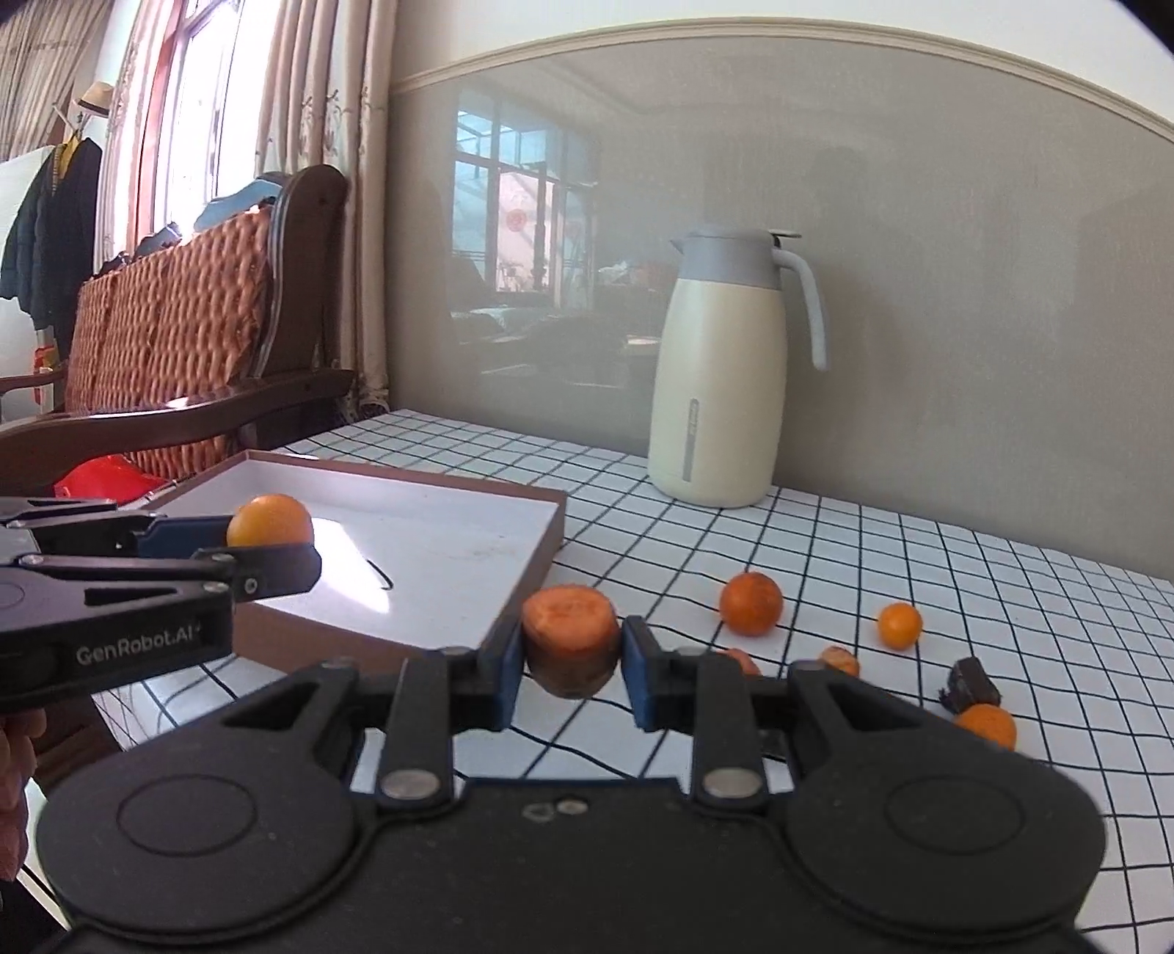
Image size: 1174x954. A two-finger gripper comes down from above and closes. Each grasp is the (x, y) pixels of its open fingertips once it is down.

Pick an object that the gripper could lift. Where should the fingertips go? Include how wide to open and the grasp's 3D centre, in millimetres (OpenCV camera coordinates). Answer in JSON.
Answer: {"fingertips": [[690, 612], [805, 626]], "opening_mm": 76, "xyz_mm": [112, 76, 331]}

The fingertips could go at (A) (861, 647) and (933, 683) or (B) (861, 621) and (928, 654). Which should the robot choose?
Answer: B

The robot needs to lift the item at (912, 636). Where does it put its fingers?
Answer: [[866, 621], [925, 650]]

